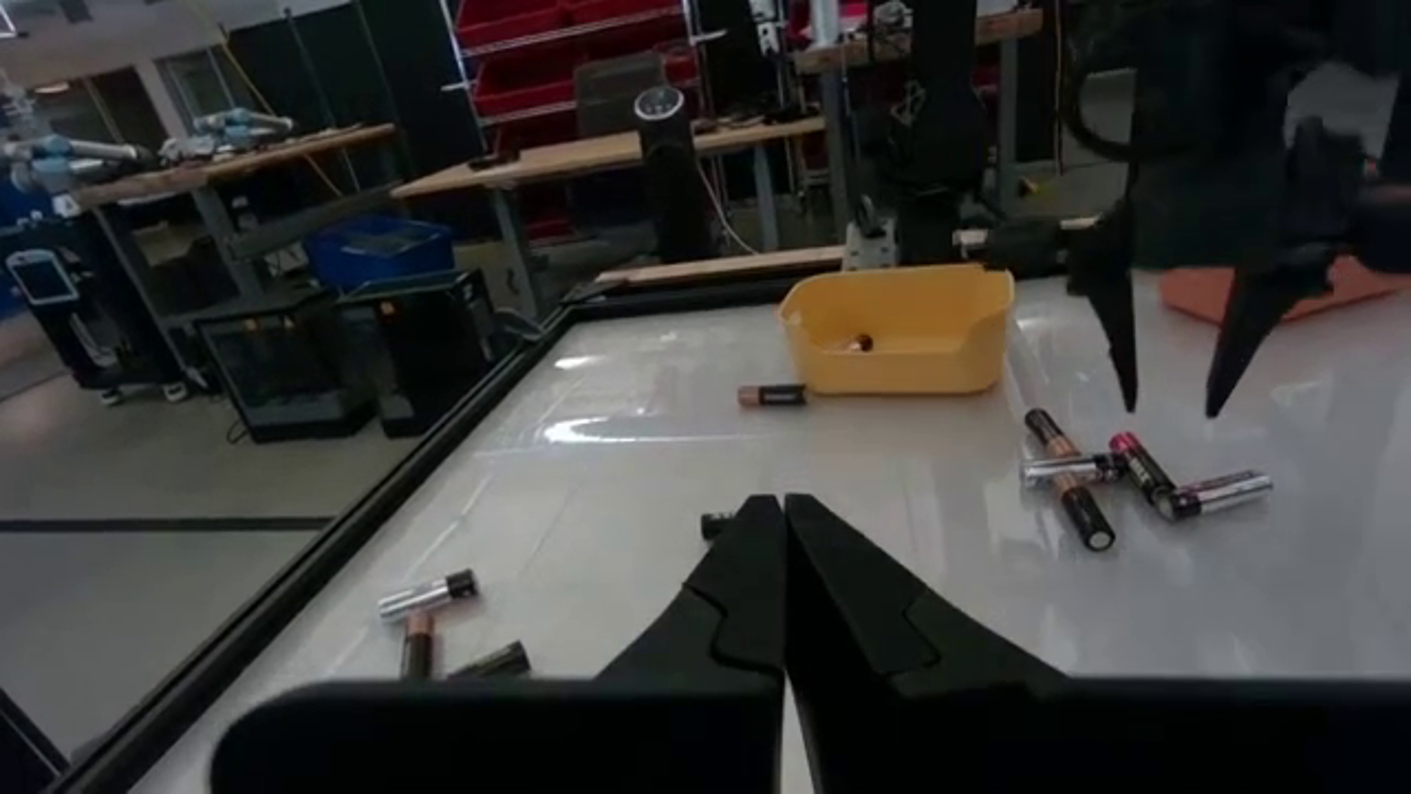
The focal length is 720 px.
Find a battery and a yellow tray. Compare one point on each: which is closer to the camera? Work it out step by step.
Battery: pixel (1218, 495), depth ≈ 33.5 cm
Yellow tray: pixel (929, 309), depth ≈ 54.0 cm
Depths: 33.5 < 54.0
Closer: battery
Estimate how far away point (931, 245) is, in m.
0.649
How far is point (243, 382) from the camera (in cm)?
274.1
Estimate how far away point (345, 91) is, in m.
3.952
